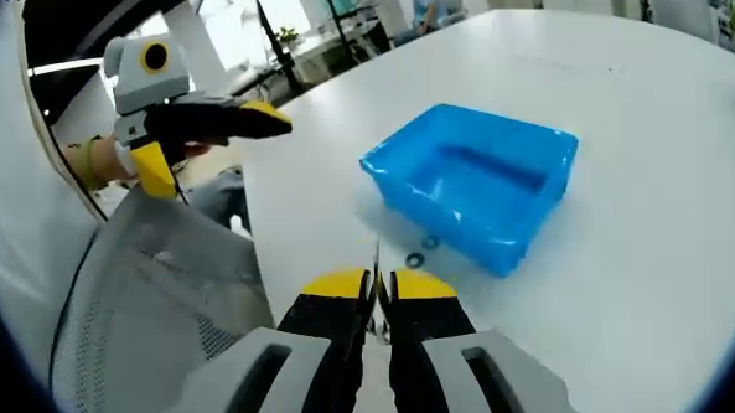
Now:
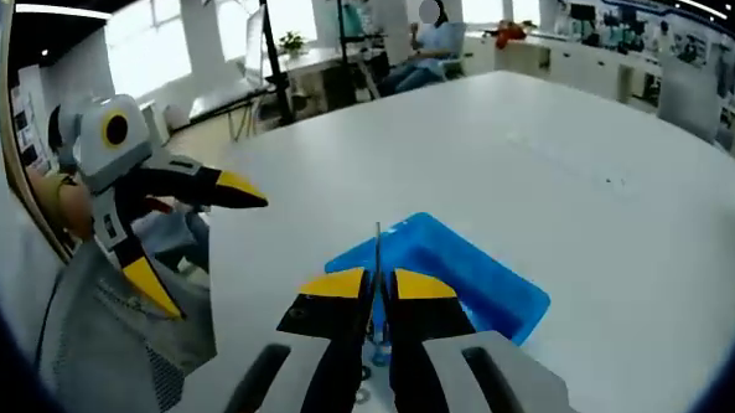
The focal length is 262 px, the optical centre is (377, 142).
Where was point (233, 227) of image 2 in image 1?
[267, 180]
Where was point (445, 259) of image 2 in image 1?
[470, 143]
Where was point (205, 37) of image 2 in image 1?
[201, 53]
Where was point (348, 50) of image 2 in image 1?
[344, 27]
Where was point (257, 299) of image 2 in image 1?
[299, 227]
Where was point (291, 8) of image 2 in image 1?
[278, 4]
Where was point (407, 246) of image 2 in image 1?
[432, 139]
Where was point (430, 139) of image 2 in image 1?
[436, 70]
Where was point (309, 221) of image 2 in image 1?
[338, 153]
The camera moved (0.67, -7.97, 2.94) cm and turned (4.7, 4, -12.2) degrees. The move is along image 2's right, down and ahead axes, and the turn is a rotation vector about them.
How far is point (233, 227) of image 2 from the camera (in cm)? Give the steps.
Same point in image 1: (267, 180)
Lens distortion: too large to triangulate
Estimated depth ~ 34.9 cm
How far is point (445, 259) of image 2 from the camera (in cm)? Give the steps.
Same point in image 1: (470, 143)
Lens distortion: too large to triangulate
Estimated depth ~ 24.9 cm
